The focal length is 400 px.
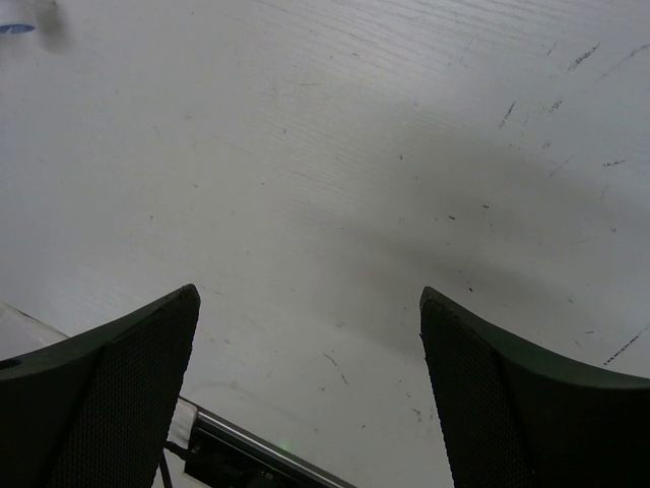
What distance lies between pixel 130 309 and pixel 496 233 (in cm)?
35.1

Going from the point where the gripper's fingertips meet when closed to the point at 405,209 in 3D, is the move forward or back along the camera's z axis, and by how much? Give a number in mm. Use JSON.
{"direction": "forward", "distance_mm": 121}

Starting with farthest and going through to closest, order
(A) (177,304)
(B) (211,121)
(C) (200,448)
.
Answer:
(C) (200,448), (B) (211,121), (A) (177,304)

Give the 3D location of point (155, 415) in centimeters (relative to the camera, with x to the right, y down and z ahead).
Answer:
(-4.8, 4.7, 11.2)

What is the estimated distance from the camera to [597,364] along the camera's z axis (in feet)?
0.887

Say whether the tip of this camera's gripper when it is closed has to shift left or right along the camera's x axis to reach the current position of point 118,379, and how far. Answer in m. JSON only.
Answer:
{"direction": "left", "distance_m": 0.042}

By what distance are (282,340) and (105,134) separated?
0.752ft

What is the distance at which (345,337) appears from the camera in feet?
1.083

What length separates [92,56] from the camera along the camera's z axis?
11.86 inches

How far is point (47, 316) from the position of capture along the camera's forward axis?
459 mm

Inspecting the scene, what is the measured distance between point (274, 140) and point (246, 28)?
0.073 meters

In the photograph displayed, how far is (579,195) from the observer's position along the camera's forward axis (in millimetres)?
233

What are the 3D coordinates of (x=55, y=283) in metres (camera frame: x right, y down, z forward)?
(-0.294, 0.036, 0.428)

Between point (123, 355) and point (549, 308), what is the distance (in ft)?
0.866

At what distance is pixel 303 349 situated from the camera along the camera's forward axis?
0.351 meters

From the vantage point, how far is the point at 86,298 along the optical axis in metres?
0.421

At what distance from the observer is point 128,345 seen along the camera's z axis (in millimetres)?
97

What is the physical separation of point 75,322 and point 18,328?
0.330 feet

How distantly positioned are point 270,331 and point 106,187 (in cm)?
19.4

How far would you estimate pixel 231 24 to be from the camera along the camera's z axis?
10.18 inches

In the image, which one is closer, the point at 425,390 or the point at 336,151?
the point at 336,151

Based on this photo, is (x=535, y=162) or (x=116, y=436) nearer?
(x=116, y=436)

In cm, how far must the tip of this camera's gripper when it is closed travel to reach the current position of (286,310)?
19.5

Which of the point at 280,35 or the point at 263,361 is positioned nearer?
the point at 280,35

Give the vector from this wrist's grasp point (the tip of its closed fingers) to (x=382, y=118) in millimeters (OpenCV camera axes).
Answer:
(42, -100, 102)

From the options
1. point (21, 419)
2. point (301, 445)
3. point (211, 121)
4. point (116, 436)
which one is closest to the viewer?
point (21, 419)

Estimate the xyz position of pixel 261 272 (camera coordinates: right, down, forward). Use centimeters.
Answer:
(-5.3, 1.9, 33.2)
